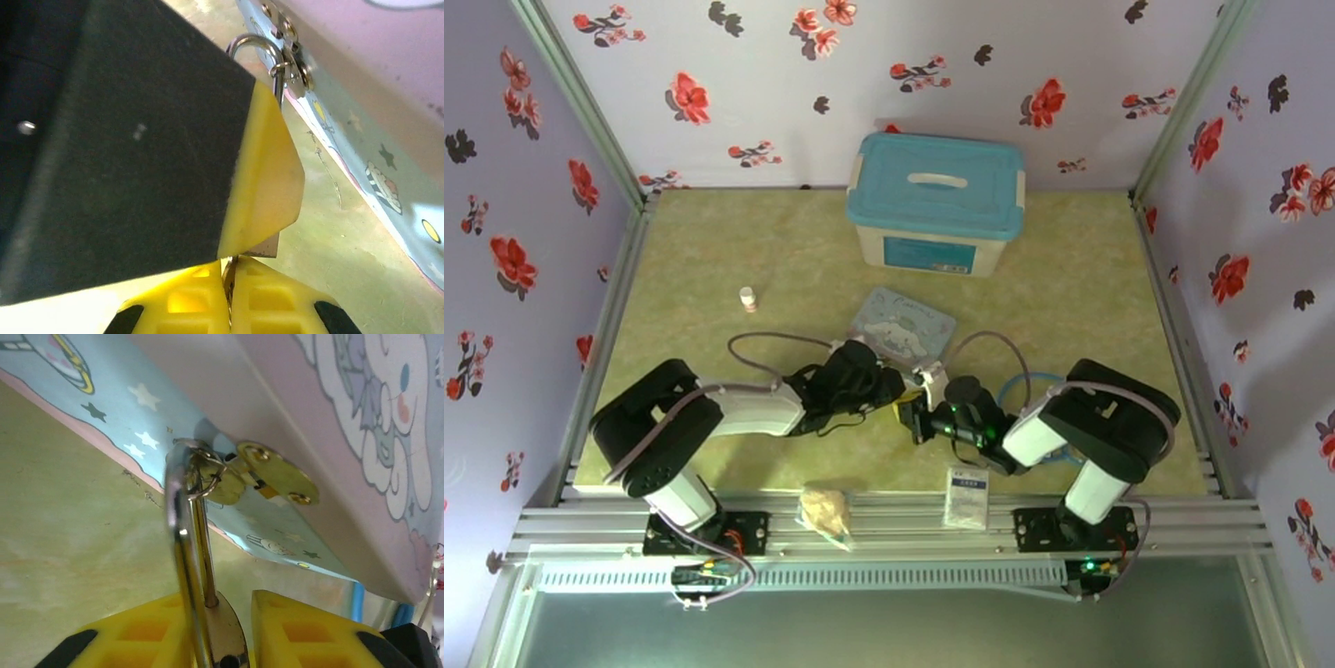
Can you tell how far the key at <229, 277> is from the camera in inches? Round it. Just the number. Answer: 3
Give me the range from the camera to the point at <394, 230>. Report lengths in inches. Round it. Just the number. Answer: 4
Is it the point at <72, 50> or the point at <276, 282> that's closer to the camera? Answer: point at <72, 50>
